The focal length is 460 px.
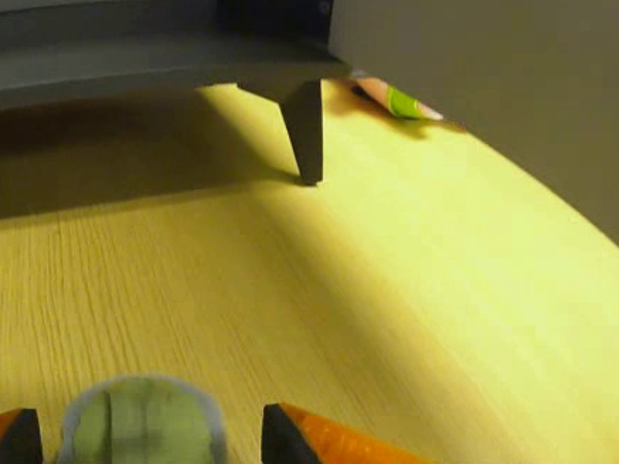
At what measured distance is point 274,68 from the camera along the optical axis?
28.5 centimetres

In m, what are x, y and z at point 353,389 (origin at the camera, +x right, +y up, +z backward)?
(0.030, -0.097, -0.240)

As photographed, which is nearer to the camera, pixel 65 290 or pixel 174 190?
pixel 65 290

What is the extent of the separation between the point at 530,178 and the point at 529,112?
0.342 meters

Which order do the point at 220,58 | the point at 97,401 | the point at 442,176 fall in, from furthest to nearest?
the point at 442,176
the point at 220,58
the point at 97,401

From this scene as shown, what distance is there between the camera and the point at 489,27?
205 millimetres

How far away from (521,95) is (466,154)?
1.054ft

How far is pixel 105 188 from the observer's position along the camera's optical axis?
0.332 metres

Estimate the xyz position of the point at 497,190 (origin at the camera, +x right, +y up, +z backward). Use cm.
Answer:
(20.8, 4.5, -46.1)

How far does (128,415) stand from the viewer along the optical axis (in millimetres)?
179

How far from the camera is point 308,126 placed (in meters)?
0.363

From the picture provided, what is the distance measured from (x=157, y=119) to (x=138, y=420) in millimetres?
360

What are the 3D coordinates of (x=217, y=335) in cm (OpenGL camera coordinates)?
(-5.0, -6.8, -24.9)

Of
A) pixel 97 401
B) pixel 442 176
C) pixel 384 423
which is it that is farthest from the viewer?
pixel 442 176

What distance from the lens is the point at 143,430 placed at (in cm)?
17.5

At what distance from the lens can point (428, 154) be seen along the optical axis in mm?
490

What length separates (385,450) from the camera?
122 millimetres

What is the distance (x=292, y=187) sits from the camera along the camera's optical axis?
0.385 m

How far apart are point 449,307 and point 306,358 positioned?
0.117m

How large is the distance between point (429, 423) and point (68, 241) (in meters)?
0.268

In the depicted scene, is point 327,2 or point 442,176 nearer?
point 327,2

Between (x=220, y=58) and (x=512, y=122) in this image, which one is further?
(x=220, y=58)

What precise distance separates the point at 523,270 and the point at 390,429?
0.682 ft
